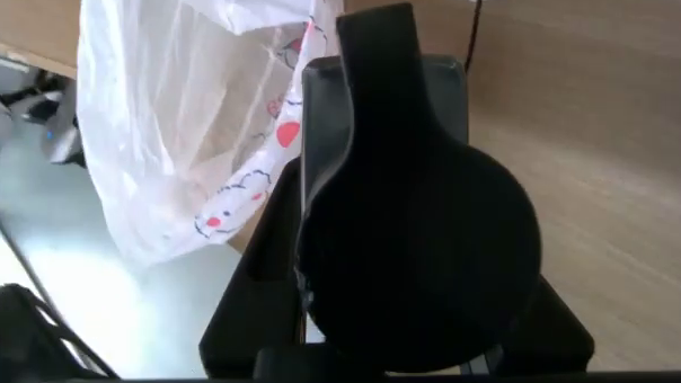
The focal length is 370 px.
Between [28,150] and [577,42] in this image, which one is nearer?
[577,42]

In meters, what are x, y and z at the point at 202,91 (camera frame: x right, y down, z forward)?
(-0.175, -0.127, 0.462)

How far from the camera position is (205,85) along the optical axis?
461 millimetres

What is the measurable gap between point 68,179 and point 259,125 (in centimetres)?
215.7

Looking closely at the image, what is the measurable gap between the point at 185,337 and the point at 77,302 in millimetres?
795

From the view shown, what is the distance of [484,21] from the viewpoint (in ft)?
1.19

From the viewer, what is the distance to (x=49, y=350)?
0.42 meters

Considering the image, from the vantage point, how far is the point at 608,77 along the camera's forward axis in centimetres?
31.0

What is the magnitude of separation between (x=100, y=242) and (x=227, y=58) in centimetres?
183.6

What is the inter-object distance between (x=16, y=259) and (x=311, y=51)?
2.67 metres

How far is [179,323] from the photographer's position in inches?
62.07

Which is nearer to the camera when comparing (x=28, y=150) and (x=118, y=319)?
(x=118, y=319)

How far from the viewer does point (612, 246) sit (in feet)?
0.98

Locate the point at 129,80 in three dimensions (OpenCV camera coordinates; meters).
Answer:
(-0.193, -0.102, 0.330)

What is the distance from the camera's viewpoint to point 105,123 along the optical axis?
13.70 inches

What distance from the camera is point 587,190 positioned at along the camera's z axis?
31.0 centimetres

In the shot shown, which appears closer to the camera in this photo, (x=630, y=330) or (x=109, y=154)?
(x=630, y=330)

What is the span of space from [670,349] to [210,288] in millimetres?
1505

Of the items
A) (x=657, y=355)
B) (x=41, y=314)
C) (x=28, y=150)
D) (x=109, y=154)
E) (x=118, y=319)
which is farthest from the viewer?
(x=28, y=150)

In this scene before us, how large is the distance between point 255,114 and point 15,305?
387 millimetres

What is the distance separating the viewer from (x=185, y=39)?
1.357 ft

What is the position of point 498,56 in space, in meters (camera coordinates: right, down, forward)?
(0.152, -0.130, 0.352)

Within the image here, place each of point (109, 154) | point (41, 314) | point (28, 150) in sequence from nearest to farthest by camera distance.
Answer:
point (109, 154)
point (41, 314)
point (28, 150)
